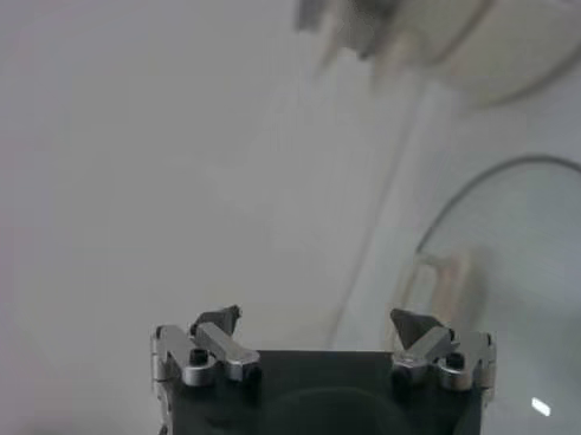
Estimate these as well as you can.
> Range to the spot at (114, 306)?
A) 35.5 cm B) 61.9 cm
B
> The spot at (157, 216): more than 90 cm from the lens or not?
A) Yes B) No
B
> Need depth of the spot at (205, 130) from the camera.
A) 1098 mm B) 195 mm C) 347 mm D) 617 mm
D
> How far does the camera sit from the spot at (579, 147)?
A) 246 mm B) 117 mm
A
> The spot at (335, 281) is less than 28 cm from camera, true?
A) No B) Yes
A
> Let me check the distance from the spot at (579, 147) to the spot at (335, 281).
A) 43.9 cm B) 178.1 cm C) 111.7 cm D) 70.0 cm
A
